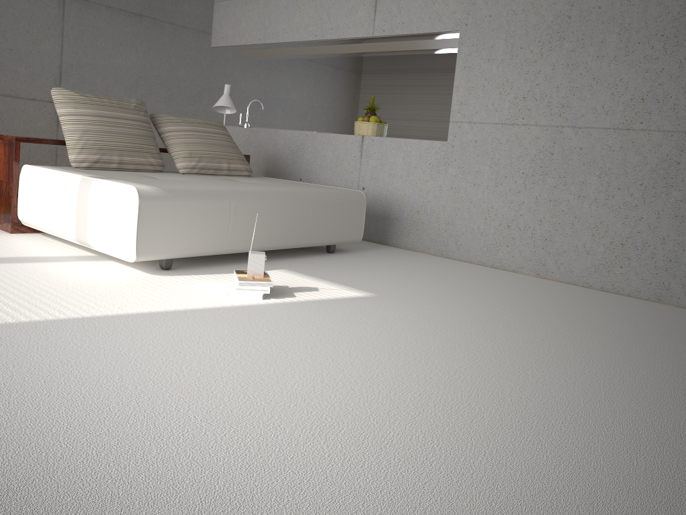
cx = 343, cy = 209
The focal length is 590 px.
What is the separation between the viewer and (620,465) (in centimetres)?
171

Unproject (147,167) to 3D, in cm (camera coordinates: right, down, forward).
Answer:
(-158, -34, 478)

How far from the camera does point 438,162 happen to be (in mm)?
5248

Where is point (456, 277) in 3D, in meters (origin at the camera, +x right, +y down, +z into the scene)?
(0.83, 0.49, 4.32)

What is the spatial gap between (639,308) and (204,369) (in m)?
3.01

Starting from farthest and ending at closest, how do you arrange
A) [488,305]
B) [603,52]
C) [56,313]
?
[603,52], [488,305], [56,313]

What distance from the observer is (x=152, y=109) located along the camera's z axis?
777cm

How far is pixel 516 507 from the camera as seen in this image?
145 centimetres

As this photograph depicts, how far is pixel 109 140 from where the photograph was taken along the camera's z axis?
4.55 metres

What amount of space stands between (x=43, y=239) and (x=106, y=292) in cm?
159

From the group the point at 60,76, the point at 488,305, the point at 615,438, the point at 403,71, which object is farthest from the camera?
the point at 403,71

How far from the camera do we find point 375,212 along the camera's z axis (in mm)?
5698

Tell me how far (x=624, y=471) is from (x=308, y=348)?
124cm

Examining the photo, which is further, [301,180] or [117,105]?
[301,180]

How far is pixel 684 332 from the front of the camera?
3.36 m

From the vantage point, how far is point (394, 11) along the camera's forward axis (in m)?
5.53

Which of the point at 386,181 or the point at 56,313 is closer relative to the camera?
the point at 56,313

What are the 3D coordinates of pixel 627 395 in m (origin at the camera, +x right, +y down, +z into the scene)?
(1.09, 0.71, 2.27)

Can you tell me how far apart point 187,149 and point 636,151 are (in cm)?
351

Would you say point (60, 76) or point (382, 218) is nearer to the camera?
point (382, 218)

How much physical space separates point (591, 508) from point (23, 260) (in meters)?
3.31

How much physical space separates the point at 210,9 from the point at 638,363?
7293 millimetres

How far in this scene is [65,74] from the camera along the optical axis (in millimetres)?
6867
